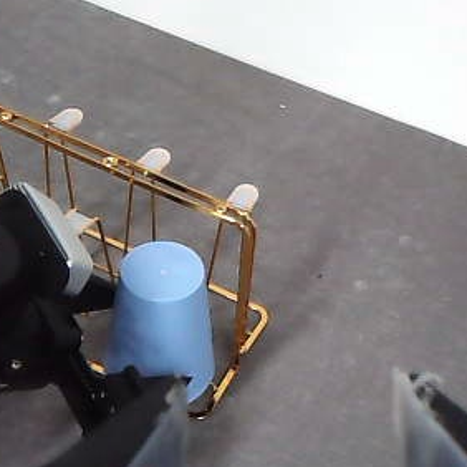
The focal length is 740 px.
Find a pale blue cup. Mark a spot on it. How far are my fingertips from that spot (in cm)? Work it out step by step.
Where the fingertips would meet: pixel (305, 393), depth: about 13.4 cm
Pale blue cup: pixel (163, 325), depth: about 49.2 cm
Ahead = object depth - fingertip depth = 49.2 - 13.4 = 35.8 cm
Right of the fingertips: about -9.4 cm
Down from the fingertips: about 2.4 cm
Total distance = sqrt(ahead^2 + right^2 + down^2) = sqrt(35.8^2 + (-9.4)^2 + 2.4^2) = 37.1 cm
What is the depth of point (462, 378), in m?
0.656
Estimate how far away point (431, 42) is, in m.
0.832
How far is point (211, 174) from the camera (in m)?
0.785
